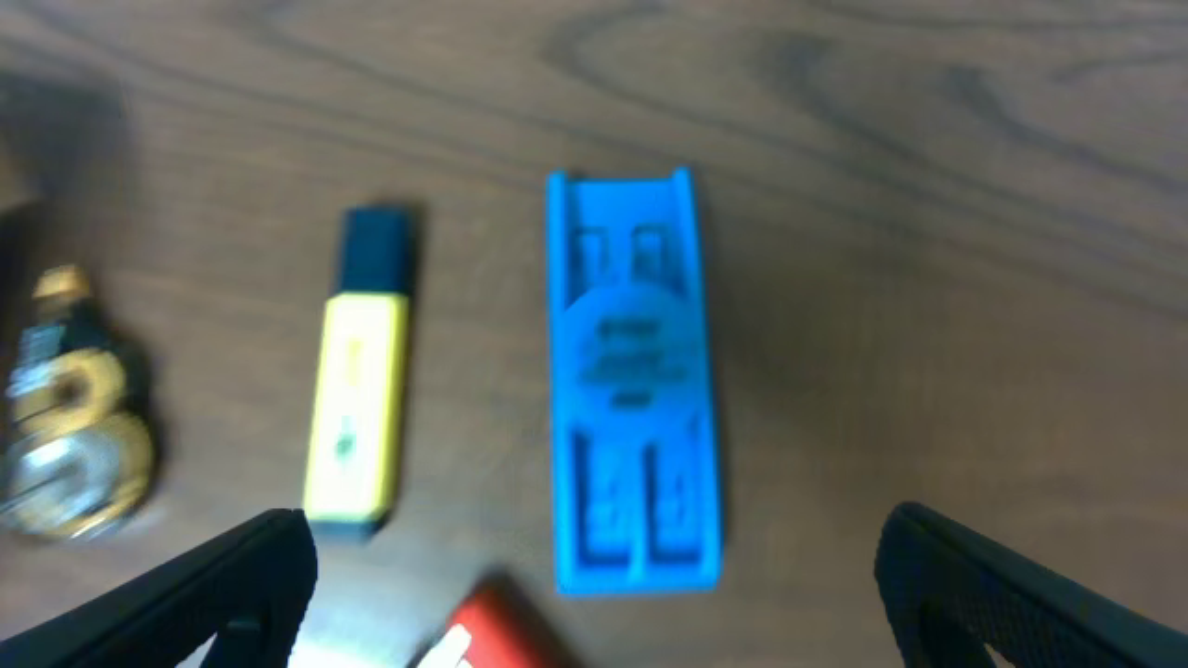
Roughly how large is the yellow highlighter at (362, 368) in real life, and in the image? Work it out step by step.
Real span ≈ 11.6 cm
Opposite edges: (344, 535), (381, 208)
Span in pixels = sqrt((381 - 344)^2 + (535 - 208)^2) = 329 px
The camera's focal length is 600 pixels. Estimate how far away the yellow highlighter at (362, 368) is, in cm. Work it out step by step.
Distance = focal length * real span / span in pixels = 600 * 11.6 / 329 = 21.2 cm
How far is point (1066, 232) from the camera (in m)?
0.245
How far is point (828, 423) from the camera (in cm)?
22.7
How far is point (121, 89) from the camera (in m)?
0.250
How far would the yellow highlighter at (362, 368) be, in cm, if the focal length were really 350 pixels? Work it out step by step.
Distance = focal length * real span / span in pixels = 350 * 11.6 / 329 = 12.3 cm
